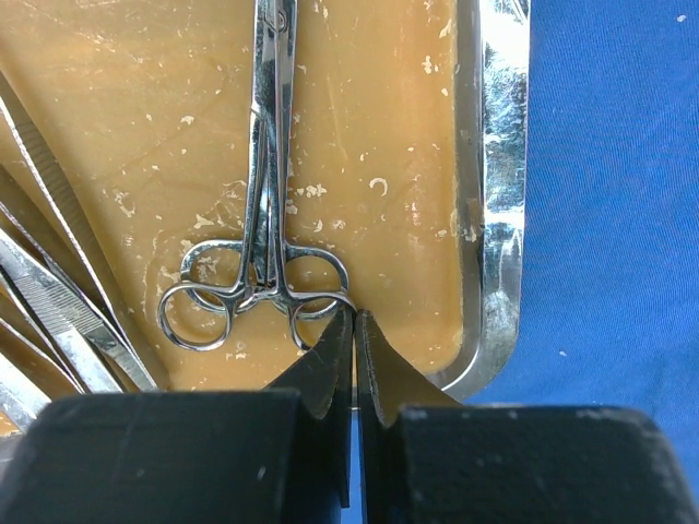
**Between pixel (x=600, y=312) and pixel (x=334, y=135), what's closest to the camera?**
Pixel (x=334, y=135).

**Can you tell how far pixel (x=87, y=34) is from the camera?**
10.6 centimeters.

**Please report the distance between the lens and pixel (x=21, y=109).**
11.2 centimeters.

**How far back from the lens is pixel (x=307, y=219)?**
13.3 centimeters.

**i need the depth for pixel (x=314, y=216)**
13.3 centimeters.

**Guess how far pixel (x=103, y=207) is from the lens.**
12.7 centimeters.

